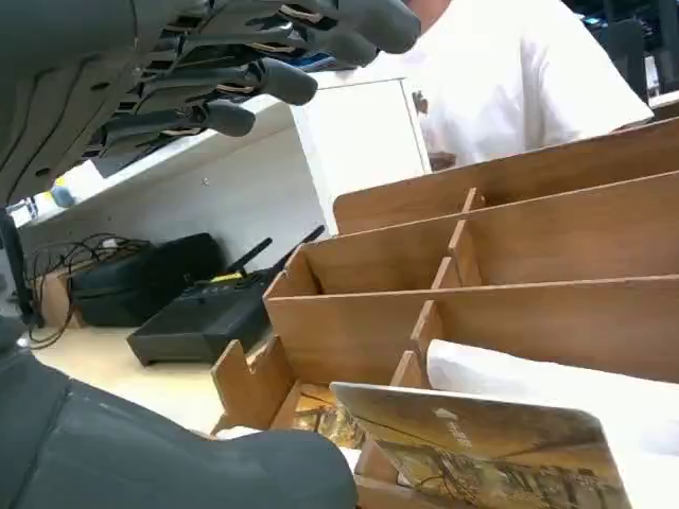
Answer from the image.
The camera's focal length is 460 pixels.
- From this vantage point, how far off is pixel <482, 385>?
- 0.158 m
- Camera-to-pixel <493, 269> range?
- 0.218 m
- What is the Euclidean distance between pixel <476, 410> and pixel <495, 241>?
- 0.141 m
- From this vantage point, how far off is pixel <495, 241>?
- 0.213 m
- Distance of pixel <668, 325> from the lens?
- 0.145 m
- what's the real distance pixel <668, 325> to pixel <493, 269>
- 0.080 m
